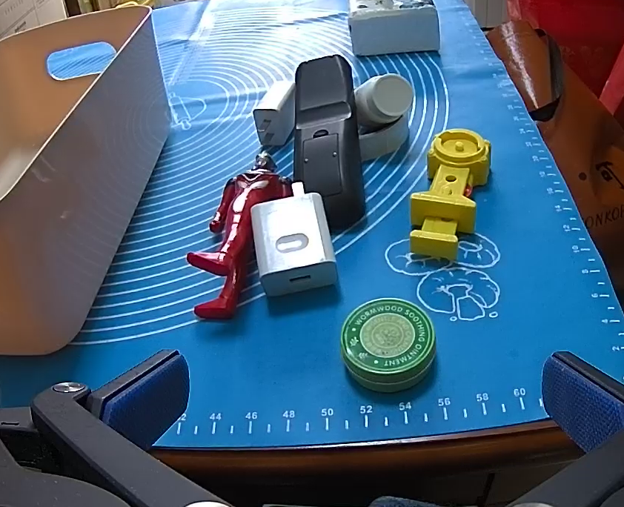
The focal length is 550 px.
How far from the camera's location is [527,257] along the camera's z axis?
1.085 feet

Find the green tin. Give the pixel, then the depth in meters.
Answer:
(390, 333), 0.284 meters

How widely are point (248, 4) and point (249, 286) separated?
1.777ft

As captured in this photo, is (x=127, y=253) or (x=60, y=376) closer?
(x=60, y=376)

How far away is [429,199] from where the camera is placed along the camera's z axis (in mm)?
346

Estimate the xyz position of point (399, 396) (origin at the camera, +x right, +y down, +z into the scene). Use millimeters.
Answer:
(44, 75, 278)

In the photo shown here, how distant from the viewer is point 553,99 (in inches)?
28.58

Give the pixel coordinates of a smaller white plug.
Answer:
[275,113]

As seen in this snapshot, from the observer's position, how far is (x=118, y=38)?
462 mm

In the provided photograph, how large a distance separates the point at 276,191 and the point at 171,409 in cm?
27.6

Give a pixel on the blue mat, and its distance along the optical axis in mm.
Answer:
(199, 80), 576 mm

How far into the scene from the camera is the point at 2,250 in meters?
0.259

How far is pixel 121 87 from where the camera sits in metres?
0.366

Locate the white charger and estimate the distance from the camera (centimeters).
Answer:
(296, 247), 32.5 centimeters

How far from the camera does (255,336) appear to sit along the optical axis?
321 millimetres

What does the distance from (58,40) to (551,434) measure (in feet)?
1.696

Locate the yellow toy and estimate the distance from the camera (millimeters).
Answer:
(451, 187), 357 millimeters

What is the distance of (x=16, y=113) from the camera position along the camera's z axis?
50.1 cm

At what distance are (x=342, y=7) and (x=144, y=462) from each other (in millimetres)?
698

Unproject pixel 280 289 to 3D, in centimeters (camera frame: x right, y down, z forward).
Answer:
(-1.9, 2.1, 33.1)

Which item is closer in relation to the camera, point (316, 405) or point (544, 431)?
point (544, 431)

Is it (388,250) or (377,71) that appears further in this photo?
(377,71)

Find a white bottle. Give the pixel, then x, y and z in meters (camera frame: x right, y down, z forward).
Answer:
(384, 98), at (0.053, -0.114, 0.396)
